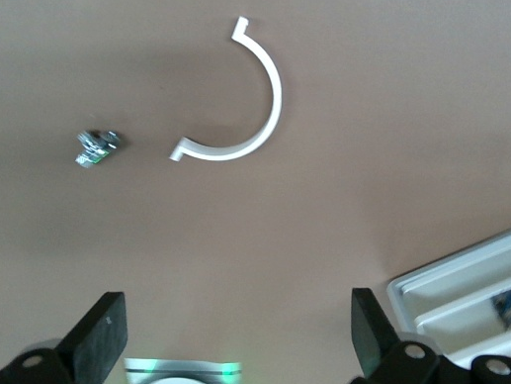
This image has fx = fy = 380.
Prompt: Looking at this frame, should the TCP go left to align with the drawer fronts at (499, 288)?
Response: no

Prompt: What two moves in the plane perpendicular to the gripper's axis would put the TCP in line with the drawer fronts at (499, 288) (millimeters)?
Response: right: 293 mm, down: 125 mm

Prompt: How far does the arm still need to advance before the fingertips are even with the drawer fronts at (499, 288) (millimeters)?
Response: 284 mm

